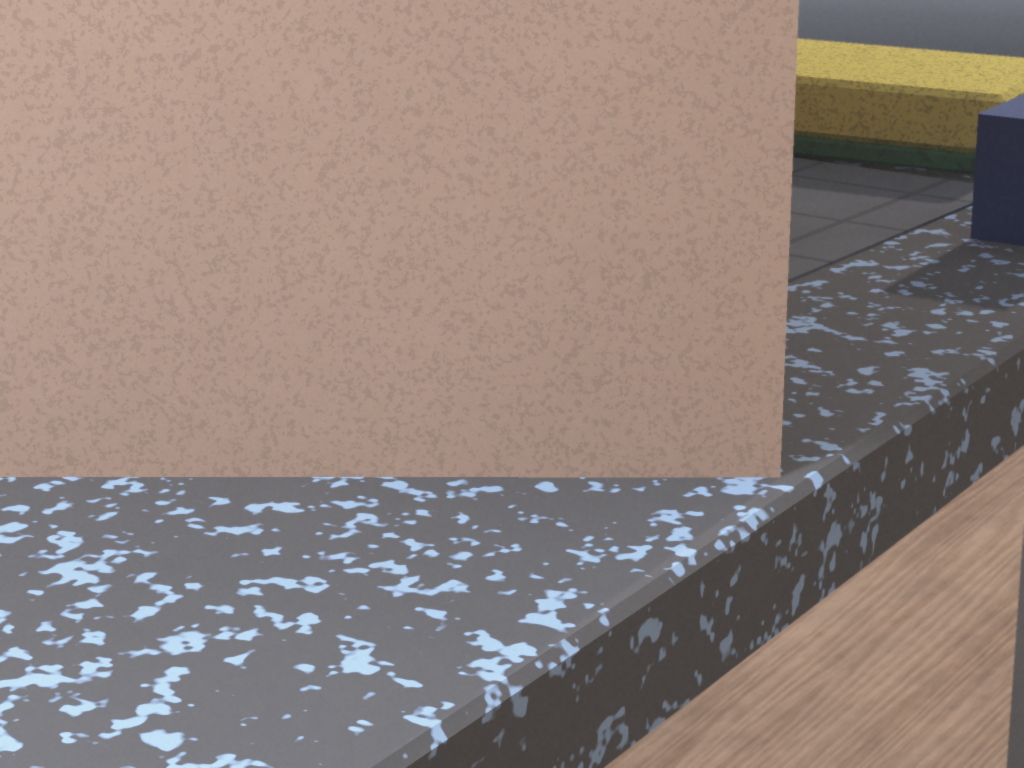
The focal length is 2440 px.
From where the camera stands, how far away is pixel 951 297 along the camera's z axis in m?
0.605

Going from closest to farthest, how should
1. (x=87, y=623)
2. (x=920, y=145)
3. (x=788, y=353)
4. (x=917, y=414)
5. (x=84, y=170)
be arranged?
(x=87, y=623) < (x=84, y=170) < (x=917, y=414) < (x=788, y=353) < (x=920, y=145)

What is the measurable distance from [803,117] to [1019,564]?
2.273 meters

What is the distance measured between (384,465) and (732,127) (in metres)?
0.094

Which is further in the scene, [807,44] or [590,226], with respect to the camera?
[807,44]

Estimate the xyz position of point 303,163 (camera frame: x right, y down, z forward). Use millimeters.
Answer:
(-39, -41, 457)

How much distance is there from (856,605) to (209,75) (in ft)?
7.983

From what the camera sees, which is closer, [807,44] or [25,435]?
[25,435]

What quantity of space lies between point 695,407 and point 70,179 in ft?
0.416

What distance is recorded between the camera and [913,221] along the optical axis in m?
0.677

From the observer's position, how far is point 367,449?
47.4cm

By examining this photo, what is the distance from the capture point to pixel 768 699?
2575 mm

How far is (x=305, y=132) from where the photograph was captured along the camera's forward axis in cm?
45.6

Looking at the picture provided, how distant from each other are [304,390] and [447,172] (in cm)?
5.1

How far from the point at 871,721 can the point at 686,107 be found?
7.006 ft

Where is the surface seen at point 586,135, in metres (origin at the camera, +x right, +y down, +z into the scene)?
(0.014, -0.046, 0.456)

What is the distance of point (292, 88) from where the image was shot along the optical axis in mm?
453

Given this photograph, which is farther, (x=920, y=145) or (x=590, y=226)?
(x=920, y=145)

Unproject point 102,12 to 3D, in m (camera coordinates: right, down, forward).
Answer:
(-0.075, -0.068, 0.449)

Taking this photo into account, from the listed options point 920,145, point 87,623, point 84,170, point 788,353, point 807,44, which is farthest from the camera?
point 807,44

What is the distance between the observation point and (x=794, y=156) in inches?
30.04

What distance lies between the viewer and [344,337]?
46.8cm

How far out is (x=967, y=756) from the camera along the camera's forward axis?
2.448 meters
